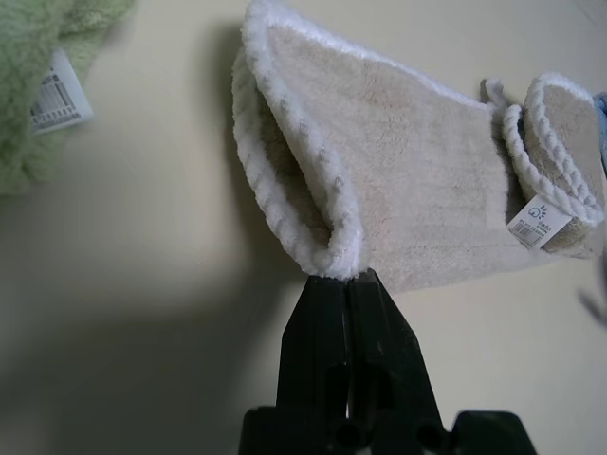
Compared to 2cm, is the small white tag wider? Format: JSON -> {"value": true}
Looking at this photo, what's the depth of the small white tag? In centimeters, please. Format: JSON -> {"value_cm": 25.7}
